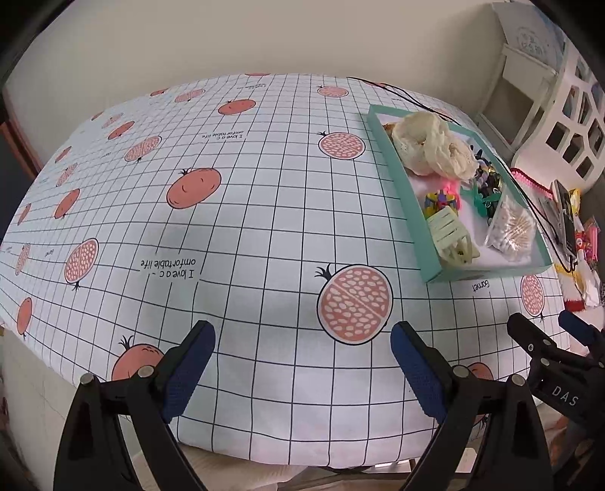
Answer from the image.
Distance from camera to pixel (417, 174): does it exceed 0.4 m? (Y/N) N
